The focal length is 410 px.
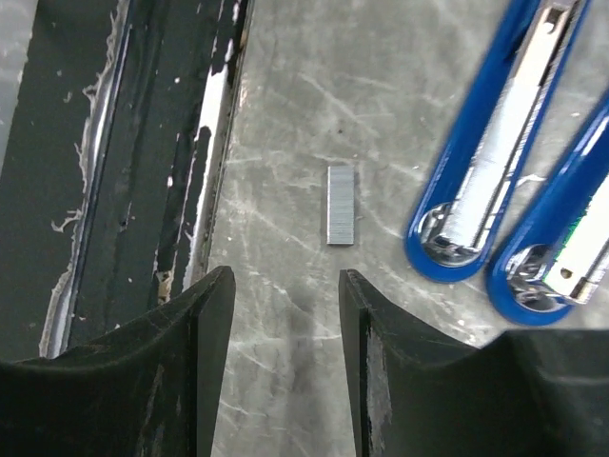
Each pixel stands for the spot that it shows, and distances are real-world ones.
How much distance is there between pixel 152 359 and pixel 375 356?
40 millimetres

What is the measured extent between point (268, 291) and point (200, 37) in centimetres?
13.8

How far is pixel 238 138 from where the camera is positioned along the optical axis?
20.9 cm

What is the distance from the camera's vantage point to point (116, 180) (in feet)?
0.703

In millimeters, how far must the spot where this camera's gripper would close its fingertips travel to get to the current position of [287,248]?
51

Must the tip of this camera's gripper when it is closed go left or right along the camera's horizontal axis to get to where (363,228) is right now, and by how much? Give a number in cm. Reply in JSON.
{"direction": "right", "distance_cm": 3.5}

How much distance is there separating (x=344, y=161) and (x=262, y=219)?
0.161ft

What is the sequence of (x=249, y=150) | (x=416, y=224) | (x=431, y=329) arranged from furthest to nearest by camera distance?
(x=249, y=150)
(x=416, y=224)
(x=431, y=329)

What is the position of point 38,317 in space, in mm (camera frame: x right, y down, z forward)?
(-135, 45, 207)

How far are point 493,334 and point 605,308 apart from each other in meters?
0.048

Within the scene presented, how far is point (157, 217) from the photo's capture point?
8.25 inches

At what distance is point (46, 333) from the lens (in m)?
0.206

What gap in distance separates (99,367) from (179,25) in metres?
0.209

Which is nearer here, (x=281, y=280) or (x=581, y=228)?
(x=581, y=228)

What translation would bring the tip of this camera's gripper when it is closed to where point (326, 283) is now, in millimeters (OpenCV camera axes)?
(17, 8, 46)

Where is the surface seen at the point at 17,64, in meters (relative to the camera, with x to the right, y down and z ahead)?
(-0.160, -0.091, 0.226)

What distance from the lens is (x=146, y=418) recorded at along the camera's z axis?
0.067 m

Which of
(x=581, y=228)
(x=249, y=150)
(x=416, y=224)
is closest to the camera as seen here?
(x=581, y=228)

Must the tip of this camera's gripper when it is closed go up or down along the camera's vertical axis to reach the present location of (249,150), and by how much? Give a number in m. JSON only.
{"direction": "up", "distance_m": 0.057}

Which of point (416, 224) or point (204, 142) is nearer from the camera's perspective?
point (416, 224)

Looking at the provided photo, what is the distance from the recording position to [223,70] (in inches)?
8.39

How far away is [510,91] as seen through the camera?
166mm

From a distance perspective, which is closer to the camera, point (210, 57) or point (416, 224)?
point (416, 224)

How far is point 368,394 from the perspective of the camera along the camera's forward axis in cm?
8.6

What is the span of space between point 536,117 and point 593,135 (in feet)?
0.115

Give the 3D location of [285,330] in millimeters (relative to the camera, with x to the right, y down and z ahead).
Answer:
(-9, 48, 195)

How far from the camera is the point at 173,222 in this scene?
0.208 meters
